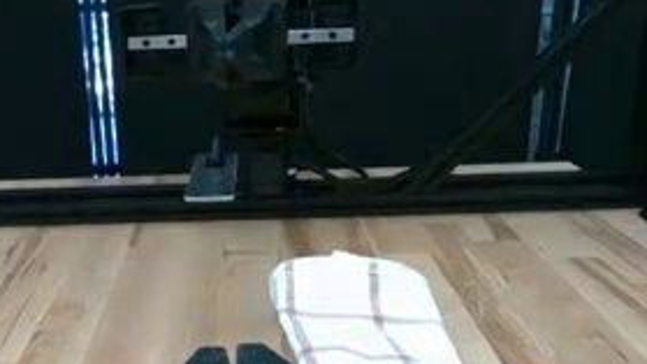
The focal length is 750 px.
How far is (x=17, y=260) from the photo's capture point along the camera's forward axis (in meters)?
0.641

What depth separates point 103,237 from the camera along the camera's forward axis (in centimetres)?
70.6

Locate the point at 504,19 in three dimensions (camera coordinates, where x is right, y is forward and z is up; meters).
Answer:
(0.257, 1.207, 0.235)

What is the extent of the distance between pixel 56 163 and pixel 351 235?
0.642m

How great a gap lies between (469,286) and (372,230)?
14.4 centimetres

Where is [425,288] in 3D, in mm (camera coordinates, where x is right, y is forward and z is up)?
(73, 576, -80)

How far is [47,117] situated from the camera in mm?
1143

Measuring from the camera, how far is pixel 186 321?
0.535 meters

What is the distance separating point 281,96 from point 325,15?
0.446 ft

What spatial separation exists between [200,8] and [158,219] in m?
0.264

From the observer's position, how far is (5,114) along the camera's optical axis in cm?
113.3

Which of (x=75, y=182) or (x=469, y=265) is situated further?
(x=75, y=182)

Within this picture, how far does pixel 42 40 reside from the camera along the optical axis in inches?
43.80

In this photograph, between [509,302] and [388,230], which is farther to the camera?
[388,230]

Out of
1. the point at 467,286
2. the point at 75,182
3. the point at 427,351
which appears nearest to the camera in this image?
the point at 427,351

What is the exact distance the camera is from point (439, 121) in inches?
49.58

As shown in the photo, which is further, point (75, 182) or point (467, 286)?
point (75, 182)

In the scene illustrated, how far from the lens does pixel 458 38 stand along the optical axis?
1.206 meters

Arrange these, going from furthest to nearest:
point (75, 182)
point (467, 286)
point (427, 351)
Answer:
1. point (75, 182)
2. point (467, 286)
3. point (427, 351)

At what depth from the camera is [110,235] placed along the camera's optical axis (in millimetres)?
707

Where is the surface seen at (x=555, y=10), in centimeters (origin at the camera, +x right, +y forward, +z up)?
(32.8, 121.4, 24.7)

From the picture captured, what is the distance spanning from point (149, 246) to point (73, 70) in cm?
55.7

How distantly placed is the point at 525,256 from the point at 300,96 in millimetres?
242
